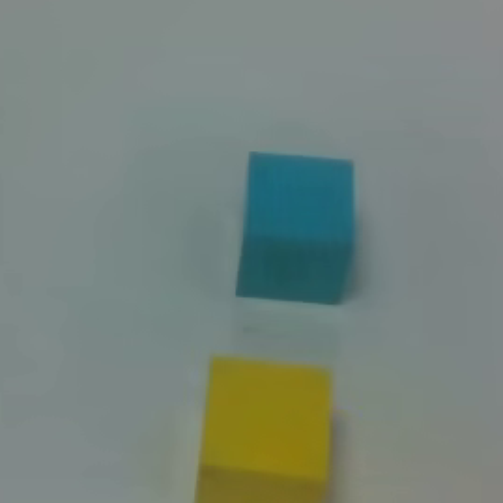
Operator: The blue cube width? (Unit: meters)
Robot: 0.039 m.
